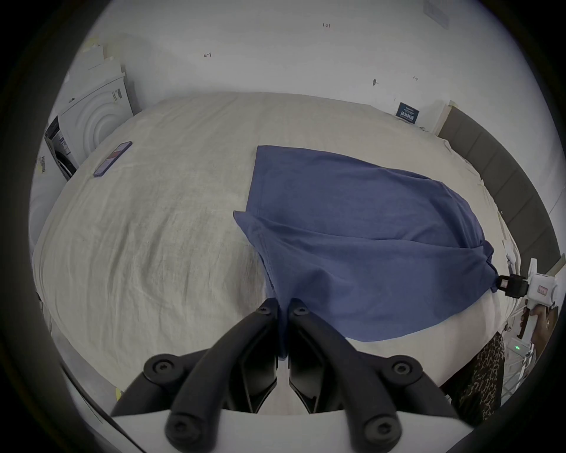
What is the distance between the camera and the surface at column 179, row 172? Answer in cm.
Roughly 27.4 cm
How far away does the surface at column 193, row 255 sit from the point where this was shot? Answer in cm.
Roughly 19.3 cm
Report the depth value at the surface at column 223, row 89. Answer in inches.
Roughly 29.2 in
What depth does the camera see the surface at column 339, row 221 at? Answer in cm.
Roughly 23.2 cm
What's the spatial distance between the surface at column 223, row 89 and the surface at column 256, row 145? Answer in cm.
Roughly 83.3 cm
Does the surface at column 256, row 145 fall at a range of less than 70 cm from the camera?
Yes
